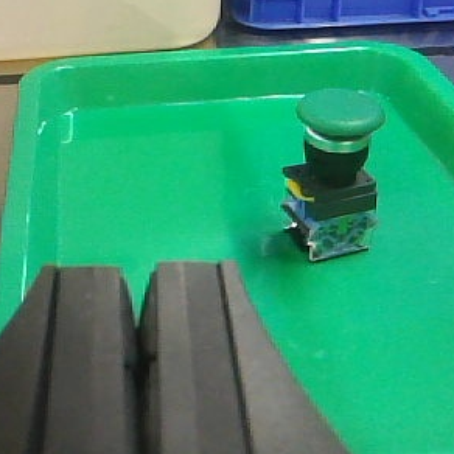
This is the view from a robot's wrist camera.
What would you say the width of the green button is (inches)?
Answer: 1.4 in.
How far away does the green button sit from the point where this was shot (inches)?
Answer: 13.2 in.
